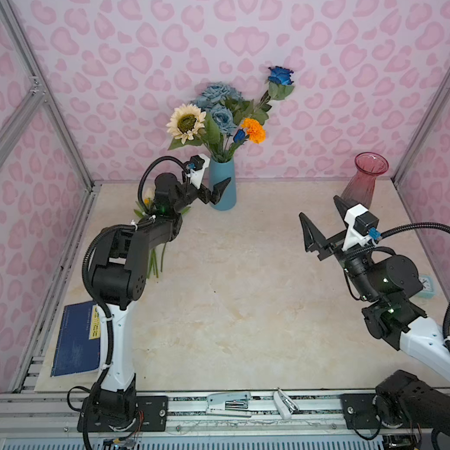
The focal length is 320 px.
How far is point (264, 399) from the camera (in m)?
0.779
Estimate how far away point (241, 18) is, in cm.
84.3
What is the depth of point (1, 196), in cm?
81.4
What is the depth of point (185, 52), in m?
0.906
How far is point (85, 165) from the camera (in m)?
1.191
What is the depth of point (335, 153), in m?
1.167
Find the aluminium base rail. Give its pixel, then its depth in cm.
(294, 422), 73.9 cm
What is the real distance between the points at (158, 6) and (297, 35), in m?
0.369
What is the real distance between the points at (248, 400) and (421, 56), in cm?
102.7
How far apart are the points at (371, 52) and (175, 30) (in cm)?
54.4
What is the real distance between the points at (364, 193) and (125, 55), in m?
0.828
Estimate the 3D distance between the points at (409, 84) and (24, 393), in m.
1.350
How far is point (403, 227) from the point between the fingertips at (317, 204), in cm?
18.2
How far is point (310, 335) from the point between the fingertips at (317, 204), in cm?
40.1
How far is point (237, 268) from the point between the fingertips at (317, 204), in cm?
40.5
